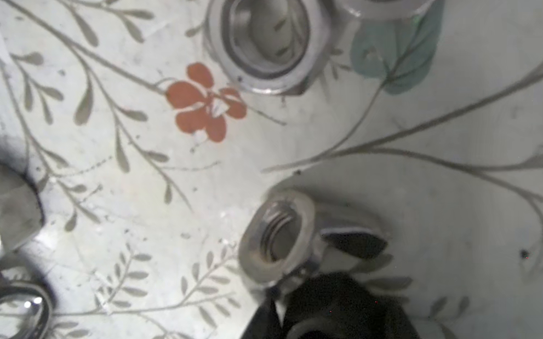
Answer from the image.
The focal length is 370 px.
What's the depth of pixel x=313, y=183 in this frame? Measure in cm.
9.0 cm
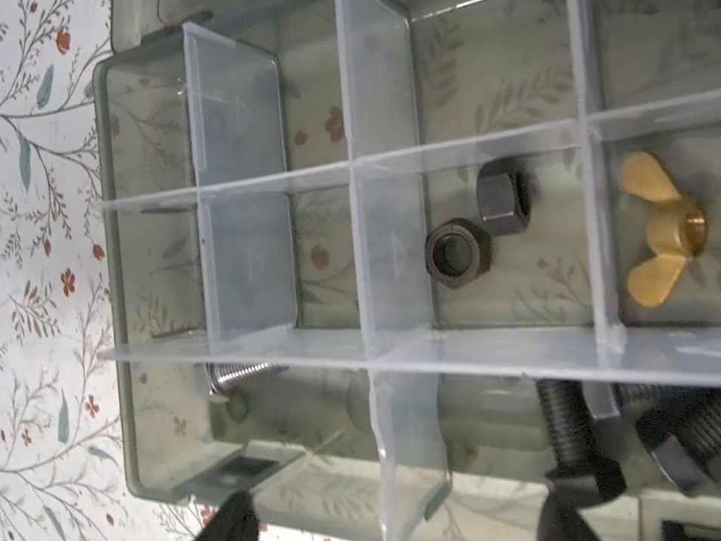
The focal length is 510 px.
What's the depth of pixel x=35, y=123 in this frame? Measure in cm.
36.9 cm
